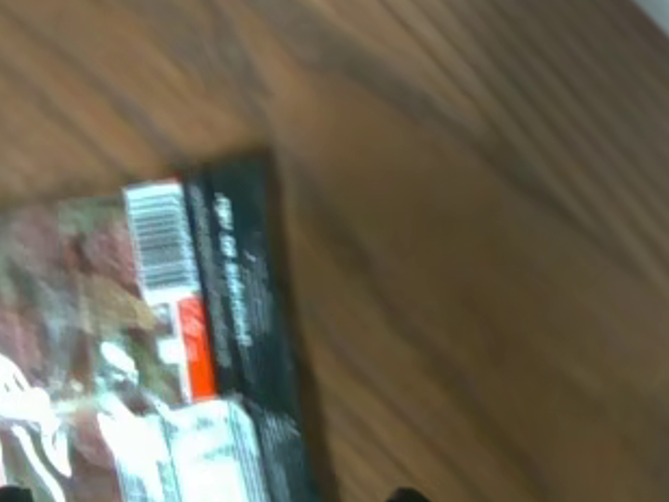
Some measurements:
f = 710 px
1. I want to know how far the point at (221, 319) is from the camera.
about 194 mm
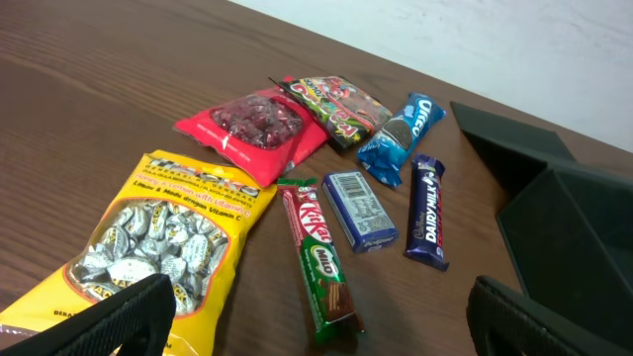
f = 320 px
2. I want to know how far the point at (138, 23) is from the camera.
about 443 mm
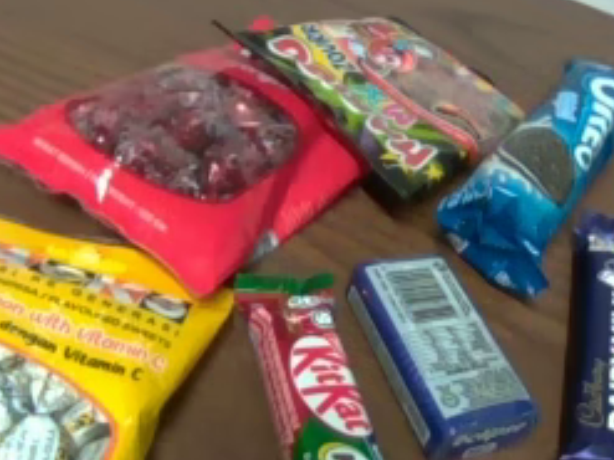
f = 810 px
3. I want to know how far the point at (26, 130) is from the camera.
about 308 mm
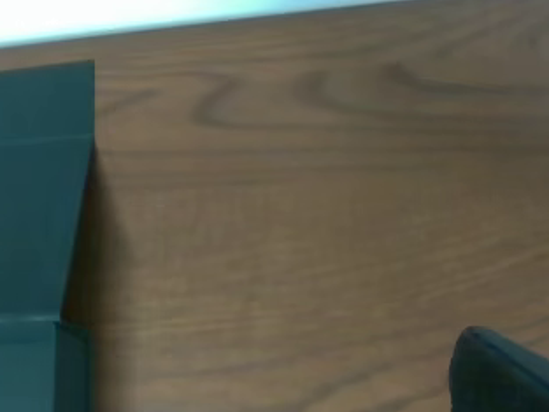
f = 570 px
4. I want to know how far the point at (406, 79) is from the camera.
about 501 mm
